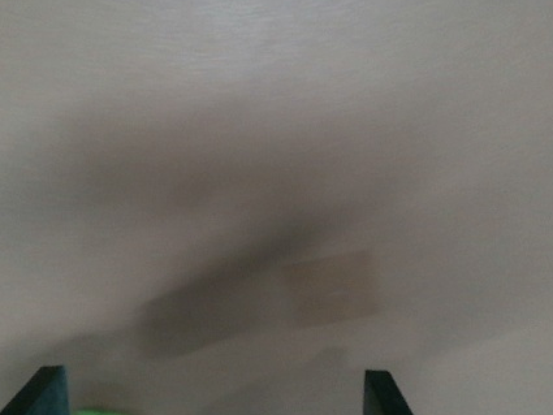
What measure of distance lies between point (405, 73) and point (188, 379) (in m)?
0.12

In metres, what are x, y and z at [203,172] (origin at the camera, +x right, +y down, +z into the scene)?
(-0.023, -0.011, 0.159)

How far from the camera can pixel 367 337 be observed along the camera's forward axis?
17.5 cm

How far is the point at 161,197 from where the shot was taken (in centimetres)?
16.0

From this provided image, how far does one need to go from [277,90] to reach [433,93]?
0.159ft

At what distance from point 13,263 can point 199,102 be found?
81mm

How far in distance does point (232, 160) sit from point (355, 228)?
0.05 metres

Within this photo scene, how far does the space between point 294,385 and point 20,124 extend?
0.13 metres

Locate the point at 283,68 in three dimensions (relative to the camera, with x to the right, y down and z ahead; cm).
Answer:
(0.2, -4.3, 15.3)

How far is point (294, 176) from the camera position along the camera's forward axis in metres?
0.16

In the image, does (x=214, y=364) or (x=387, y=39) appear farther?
(x=214, y=364)

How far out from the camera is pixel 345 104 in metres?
0.16

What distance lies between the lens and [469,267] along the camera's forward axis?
172mm

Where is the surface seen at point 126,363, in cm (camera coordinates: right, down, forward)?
(-5.2, 5.4, 17.2)

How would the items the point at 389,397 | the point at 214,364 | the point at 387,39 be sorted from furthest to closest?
1. the point at 214,364
2. the point at 387,39
3. the point at 389,397

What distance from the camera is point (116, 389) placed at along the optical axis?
17.4 cm

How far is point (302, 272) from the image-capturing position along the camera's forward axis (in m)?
0.17

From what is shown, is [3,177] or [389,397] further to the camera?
[3,177]

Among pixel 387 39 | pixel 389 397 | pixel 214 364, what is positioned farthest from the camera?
pixel 214 364

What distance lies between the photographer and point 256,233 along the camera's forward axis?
0.16 meters

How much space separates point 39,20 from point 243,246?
9.3 centimetres

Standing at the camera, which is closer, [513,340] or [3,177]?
[3,177]

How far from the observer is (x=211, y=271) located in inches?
6.54
